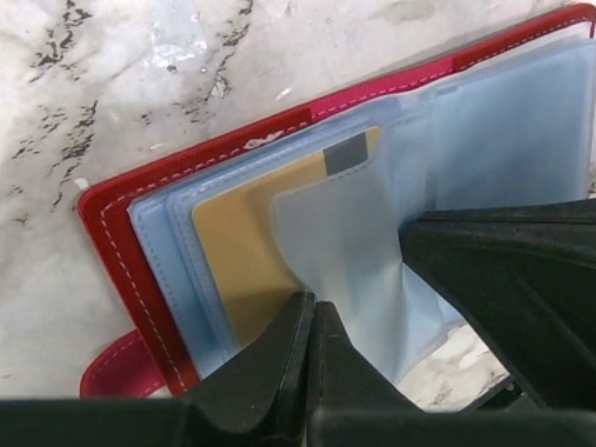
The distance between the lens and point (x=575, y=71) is 16cm.
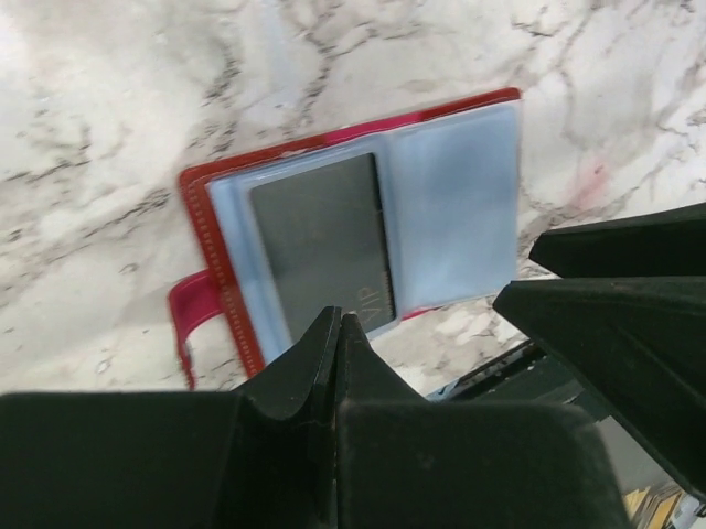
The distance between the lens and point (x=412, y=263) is 21cm.
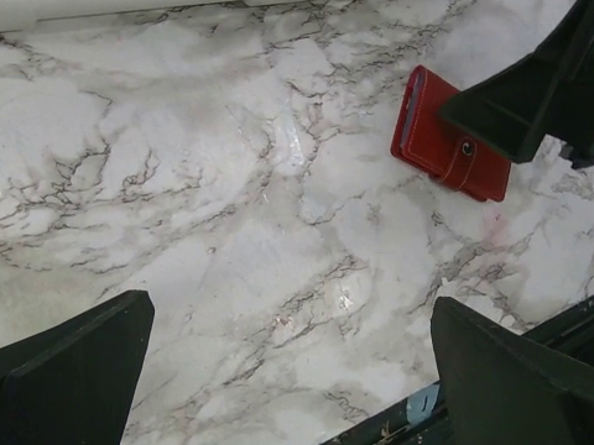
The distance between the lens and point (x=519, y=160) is 30cm.
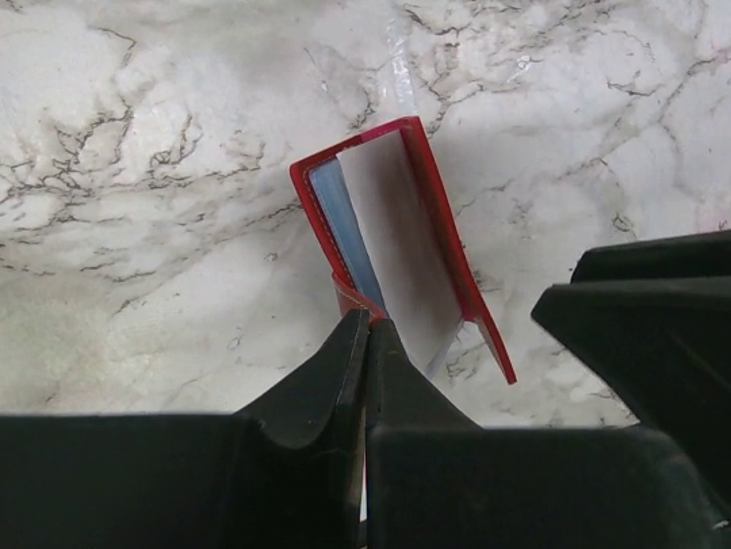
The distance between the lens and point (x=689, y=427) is 13cm.
